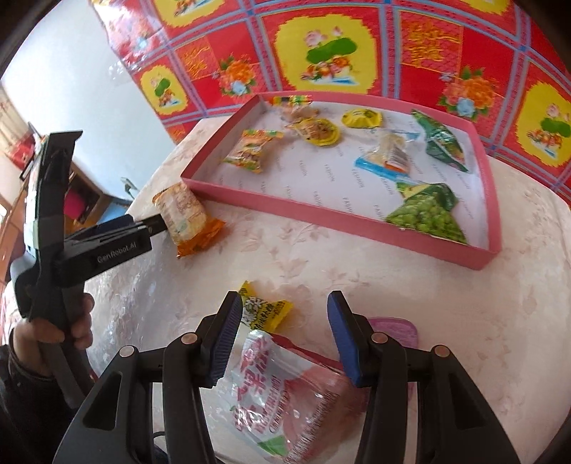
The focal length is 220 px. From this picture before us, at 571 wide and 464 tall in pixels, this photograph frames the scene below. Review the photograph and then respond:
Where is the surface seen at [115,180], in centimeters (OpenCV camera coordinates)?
(-90.4, -31.2, 87.4)

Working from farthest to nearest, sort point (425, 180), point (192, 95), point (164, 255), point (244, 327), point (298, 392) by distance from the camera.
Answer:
point (192, 95) > point (164, 255) > point (425, 180) > point (244, 327) > point (298, 392)

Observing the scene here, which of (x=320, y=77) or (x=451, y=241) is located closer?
(x=451, y=241)

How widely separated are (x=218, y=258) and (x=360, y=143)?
179 mm

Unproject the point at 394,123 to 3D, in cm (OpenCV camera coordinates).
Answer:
(12.7, -13.5, 20.9)

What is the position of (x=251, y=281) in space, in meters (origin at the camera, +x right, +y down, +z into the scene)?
(-0.025, 0.031, 0.159)

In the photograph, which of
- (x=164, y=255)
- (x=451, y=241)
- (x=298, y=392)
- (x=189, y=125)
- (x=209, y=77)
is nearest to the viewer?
(x=298, y=392)

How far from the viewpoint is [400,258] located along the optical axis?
14.2cm

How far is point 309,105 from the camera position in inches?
9.59

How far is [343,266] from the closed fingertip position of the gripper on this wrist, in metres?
0.047

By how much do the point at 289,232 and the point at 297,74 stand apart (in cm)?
20.0

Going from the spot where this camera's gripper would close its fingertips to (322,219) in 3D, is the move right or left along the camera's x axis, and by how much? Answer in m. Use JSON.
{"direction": "right", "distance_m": 0.025}

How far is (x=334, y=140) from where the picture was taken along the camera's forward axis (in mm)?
203

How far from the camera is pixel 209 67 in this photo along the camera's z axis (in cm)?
22.7

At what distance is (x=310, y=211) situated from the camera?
151mm

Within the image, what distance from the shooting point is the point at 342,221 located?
14.5cm

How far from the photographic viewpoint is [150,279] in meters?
0.181

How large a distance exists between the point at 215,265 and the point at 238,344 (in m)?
0.067

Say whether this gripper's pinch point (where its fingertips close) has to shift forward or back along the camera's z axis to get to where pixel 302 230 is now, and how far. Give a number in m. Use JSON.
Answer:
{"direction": "forward", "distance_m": 0.041}

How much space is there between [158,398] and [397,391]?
0.593ft

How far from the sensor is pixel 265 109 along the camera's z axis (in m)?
0.270

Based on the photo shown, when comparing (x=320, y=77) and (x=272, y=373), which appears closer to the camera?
(x=272, y=373)

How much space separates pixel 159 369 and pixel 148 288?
144mm

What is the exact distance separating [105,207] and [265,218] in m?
1.807

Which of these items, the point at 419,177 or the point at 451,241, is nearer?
the point at 451,241

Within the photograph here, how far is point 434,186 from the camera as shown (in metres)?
0.116

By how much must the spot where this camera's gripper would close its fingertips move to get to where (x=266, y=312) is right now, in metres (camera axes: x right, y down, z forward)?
(-0.013, 0.009, 0.000)
